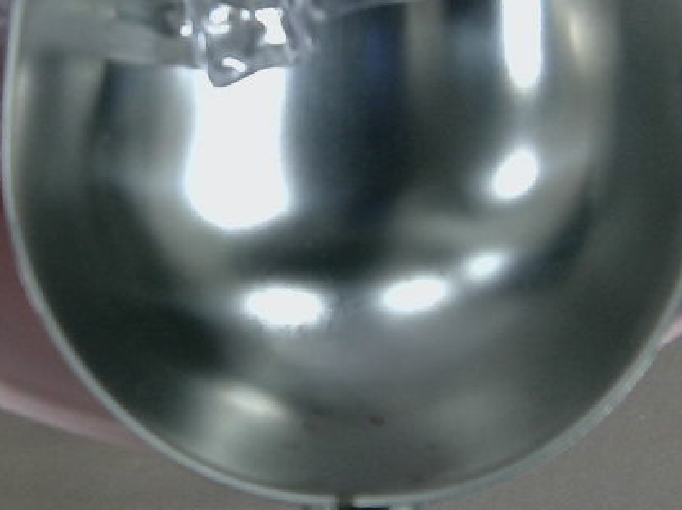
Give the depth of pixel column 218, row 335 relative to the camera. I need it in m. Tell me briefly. Pixel column 218, row 335 lies at roughly 0.115 m from the camera.
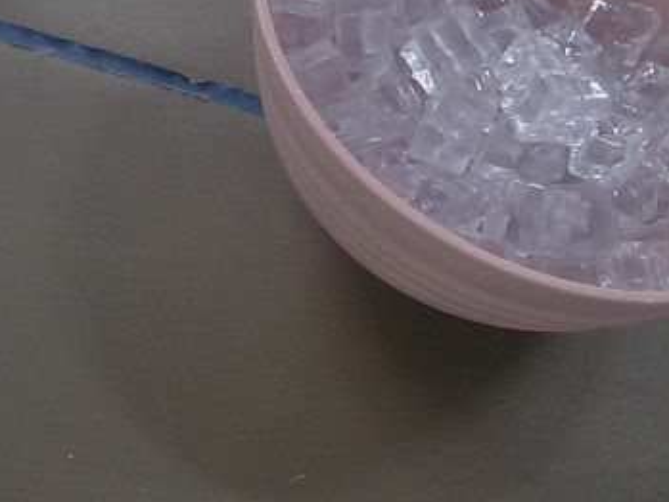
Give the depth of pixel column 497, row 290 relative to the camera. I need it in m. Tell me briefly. Pixel column 497, row 290 lies at roughly 0.248 m from the camera.
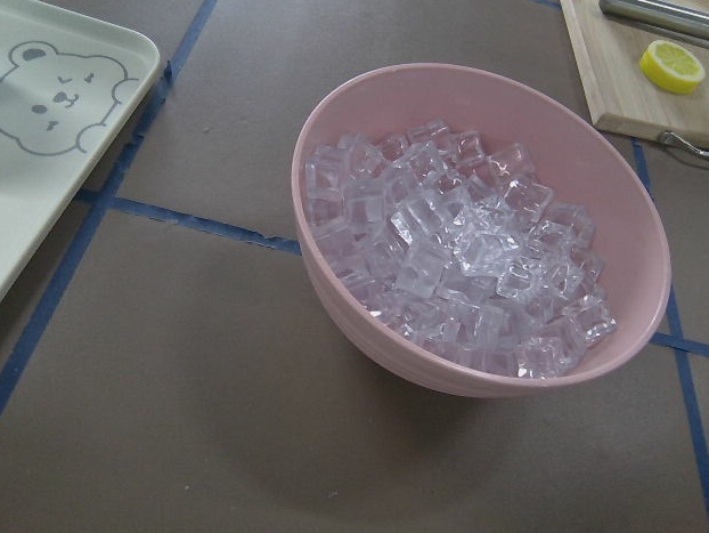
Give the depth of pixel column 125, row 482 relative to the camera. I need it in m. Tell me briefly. Pixel column 125, row 482 lies at roughly 0.254 m from the camera.
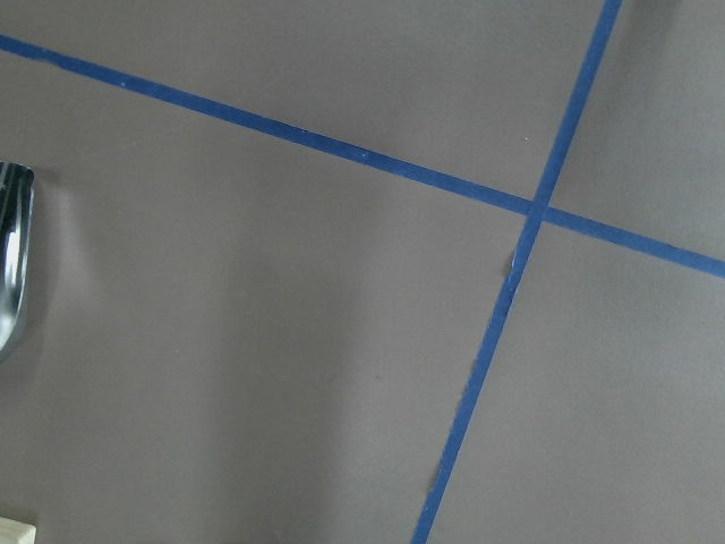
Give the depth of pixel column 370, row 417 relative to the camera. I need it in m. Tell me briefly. Pixel column 370, row 417 lies at roughly 0.358 m from the camera.
